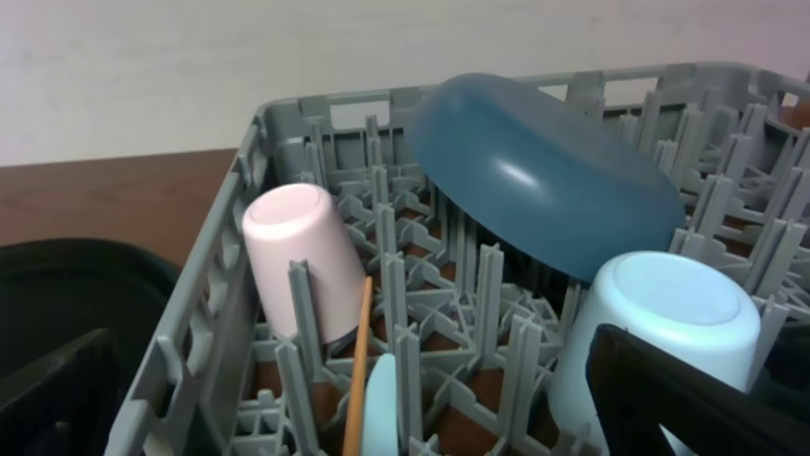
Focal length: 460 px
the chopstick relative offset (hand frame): 0.003 metres to the right, 0.117 metres down and 0.118 metres forward.
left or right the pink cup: Left.
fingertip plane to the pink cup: 0.158 metres.
